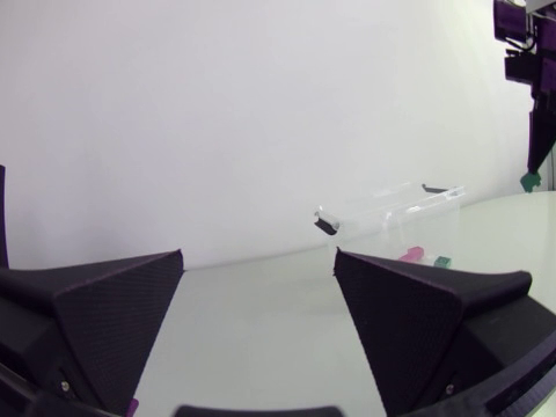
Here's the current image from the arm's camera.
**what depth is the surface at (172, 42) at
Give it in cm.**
Roughly 69.4 cm

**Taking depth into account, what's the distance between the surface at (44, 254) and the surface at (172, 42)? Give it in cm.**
Roughly 103.5 cm

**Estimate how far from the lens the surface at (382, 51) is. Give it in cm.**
Roughly 73.1 cm

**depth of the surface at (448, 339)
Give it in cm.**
Roughly 4.5 cm

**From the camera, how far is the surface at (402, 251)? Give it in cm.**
Roughly 42.3 cm

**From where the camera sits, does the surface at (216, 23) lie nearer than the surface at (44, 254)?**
Yes

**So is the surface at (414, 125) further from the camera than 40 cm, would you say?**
Yes

